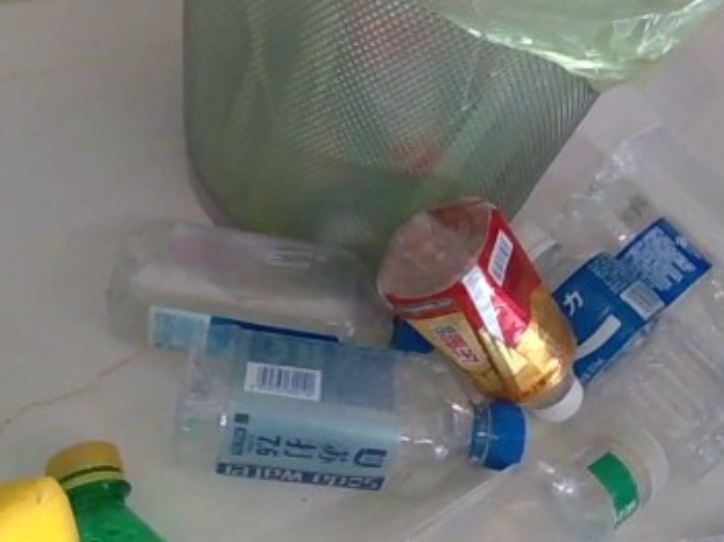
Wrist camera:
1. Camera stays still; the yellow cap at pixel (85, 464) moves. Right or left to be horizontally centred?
right
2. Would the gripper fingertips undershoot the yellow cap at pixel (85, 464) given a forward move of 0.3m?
no
